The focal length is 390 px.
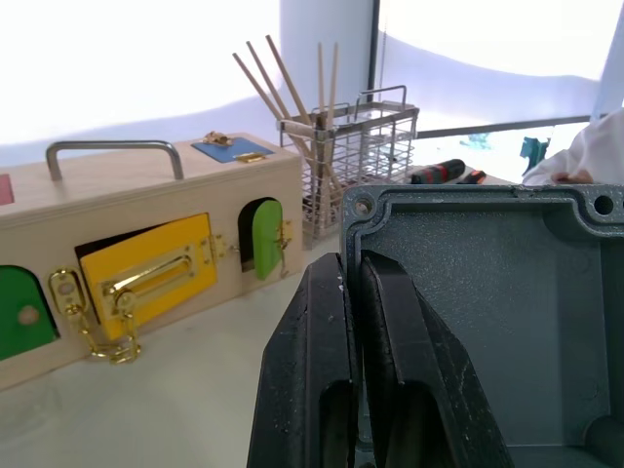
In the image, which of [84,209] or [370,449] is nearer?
[370,449]

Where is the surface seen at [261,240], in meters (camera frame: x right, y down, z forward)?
(-0.049, 0.006, 0.366)

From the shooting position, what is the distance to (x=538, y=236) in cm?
10.6

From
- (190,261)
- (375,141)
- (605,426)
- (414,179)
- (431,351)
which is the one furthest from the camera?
(414,179)

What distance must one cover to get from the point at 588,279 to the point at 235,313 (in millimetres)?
313

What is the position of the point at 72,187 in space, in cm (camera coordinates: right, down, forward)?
(-18.7, -3.6, 29.5)

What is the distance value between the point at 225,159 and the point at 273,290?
14.3 cm

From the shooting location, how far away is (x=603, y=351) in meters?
0.108

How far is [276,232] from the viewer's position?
1.256ft

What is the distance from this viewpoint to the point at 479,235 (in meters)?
0.106

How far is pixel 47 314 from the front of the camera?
11.25 inches

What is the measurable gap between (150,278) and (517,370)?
0.279 meters

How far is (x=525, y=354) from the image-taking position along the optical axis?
0.108 m

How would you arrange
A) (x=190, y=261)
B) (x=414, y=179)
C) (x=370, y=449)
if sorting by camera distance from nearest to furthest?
(x=370, y=449) < (x=190, y=261) < (x=414, y=179)

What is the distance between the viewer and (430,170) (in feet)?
2.106

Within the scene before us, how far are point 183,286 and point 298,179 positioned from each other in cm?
15.1

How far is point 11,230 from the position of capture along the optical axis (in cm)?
25.6

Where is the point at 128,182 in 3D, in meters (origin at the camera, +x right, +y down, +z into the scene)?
(-0.149, -0.041, 0.307)

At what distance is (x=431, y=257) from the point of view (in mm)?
106

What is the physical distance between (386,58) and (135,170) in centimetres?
91.8

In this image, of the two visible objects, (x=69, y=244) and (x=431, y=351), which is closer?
(x=431, y=351)

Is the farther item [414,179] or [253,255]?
[414,179]

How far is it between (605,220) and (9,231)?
0.322 meters
